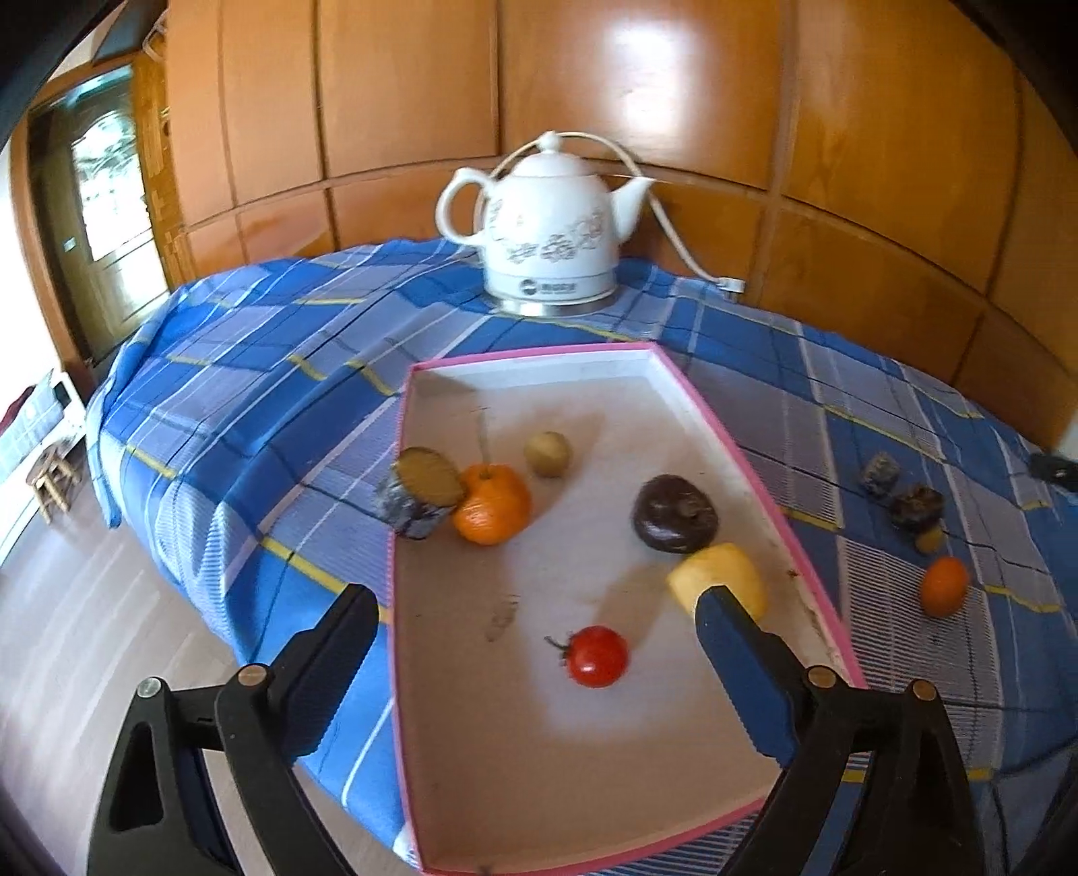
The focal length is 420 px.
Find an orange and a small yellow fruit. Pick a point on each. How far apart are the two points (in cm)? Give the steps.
Orange: pixel (496, 509), depth ≈ 19.2 cm
Small yellow fruit: pixel (548, 451), depth ≈ 23.2 cm
Gap in the image plane ≈ 3.8 cm
Depth gap = 23.2 - 19.2 = 4.0 cm
Distance = sqrt(gap in the image plane^2 + depth gap^2) = sqrt(3.8^2 + 4.0^2) = 5.5 cm
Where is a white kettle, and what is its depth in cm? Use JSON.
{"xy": [552, 232], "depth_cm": 35.0}
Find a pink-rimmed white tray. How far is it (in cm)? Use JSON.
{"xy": [525, 771], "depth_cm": 13.2}
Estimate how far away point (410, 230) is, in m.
0.620
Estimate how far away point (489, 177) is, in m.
0.358
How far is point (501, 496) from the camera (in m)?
0.193
